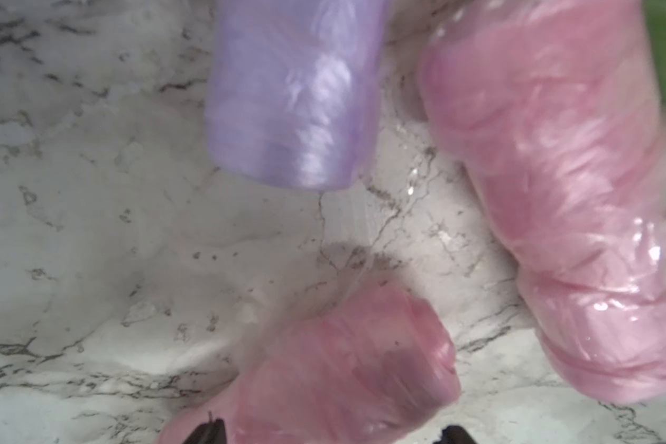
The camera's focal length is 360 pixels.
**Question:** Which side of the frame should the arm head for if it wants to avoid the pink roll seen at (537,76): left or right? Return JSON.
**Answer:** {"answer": "left"}

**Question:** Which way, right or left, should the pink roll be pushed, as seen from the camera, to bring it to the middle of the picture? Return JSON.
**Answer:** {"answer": "left"}

